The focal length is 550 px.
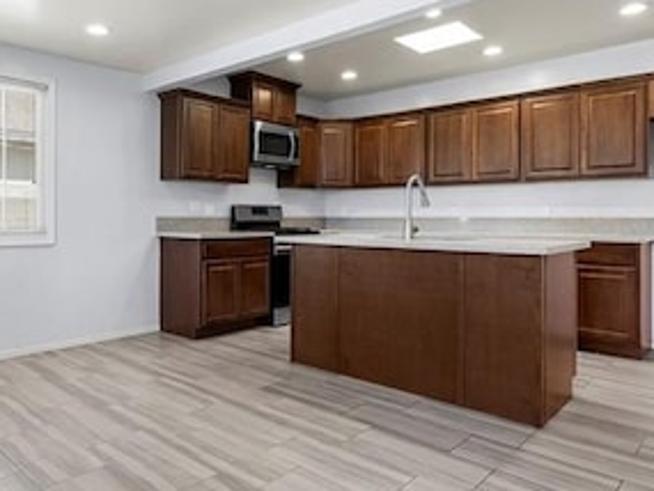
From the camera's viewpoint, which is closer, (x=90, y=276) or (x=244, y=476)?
(x=244, y=476)

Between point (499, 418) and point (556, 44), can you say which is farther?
point (556, 44)

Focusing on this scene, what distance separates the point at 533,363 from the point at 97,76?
3993mm

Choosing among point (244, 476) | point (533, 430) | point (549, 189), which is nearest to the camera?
point (244, 476)

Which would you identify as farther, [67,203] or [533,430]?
[67,203]

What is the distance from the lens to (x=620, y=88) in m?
4.84

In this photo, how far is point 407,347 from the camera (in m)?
3.46

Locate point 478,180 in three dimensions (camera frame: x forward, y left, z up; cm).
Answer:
(557, -137, 64)

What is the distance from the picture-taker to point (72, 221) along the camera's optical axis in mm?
4350

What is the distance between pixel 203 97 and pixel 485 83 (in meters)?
2.77

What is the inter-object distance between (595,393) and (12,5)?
14.5ft

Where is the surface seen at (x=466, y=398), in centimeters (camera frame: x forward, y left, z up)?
(326, -73, -84)

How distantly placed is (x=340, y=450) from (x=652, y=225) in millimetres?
3655

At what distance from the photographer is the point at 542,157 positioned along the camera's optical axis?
520 cm

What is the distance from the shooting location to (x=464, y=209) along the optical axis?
5839 mm

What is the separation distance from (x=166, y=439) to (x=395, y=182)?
4155 mm

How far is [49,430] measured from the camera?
2.65m

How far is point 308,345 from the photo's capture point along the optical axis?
12.9ft

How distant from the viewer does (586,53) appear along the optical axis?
515 cm

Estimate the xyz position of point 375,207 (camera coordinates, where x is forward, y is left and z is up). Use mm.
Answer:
(6674, -482, 465)

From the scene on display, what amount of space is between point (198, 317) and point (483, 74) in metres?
3.64

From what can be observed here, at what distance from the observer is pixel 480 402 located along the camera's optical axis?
10.6ft

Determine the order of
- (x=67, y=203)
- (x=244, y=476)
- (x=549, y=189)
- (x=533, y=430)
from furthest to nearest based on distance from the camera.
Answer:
1. (x=549, y=189)
2. (x=67, y=203)
3. (x=533, y=430)
4. (x=244, y=476)
